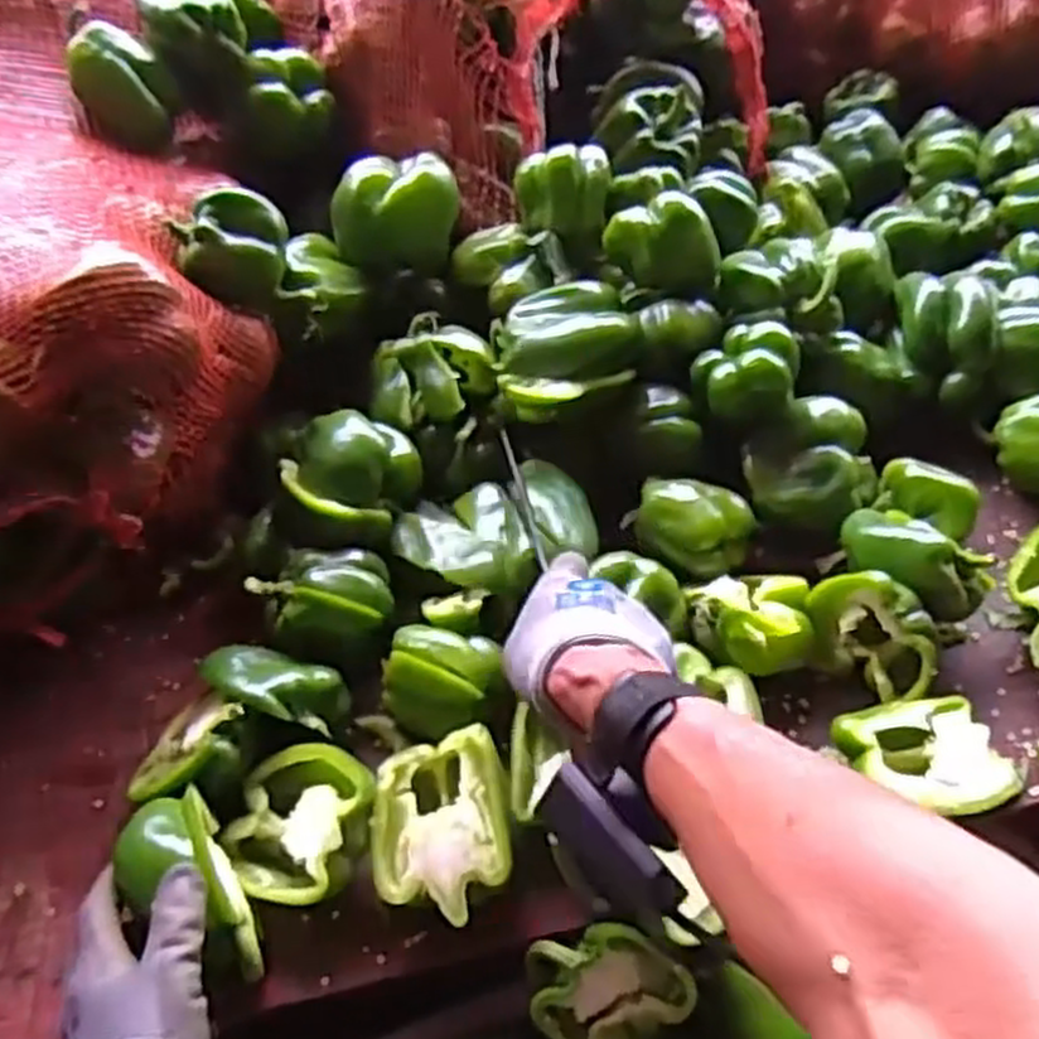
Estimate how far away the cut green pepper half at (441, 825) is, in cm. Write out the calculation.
Edges: (456, 730), (456, 927)
Real span ~ 10.7 cm
Span in pixels = 927 - 730 = 197 px
Focal length ~ 960 px
Depth = focal length * real span / span in pixels = 960 * 10.7 / 197 = 52.1 cm
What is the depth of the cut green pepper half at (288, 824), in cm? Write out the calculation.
Edges: (299, 744), (299, 907)
Real span ~ 8.8 cm
Span in pixels = 907 - 744 = 163 px
Depth = focal length * real span / span in pixels = 960 * 8.8 / 163 = 51.8 cm
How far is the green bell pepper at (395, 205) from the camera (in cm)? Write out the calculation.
Edges: (329, 211), (459, 211)
Real span ~ 9.8 cm
Span in pixels = 459 - 329 = 130 px
Depth = focal length * real span / span in pixels = 960 * 9.8 / 130 = 72.4 cm
